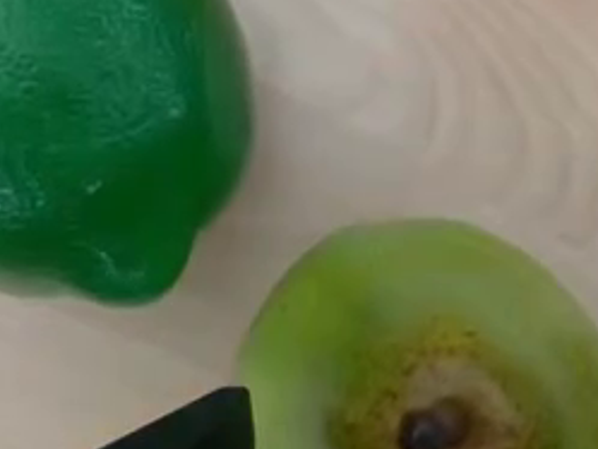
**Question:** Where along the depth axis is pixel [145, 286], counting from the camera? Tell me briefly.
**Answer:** Estimated at 126mm.

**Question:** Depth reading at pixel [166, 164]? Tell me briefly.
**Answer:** Roughly 118mm.

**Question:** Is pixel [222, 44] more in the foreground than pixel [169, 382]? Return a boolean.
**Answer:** true

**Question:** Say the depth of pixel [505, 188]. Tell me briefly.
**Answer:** Depth: 176mm.

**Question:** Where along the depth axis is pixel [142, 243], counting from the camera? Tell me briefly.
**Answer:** 122mm or so.

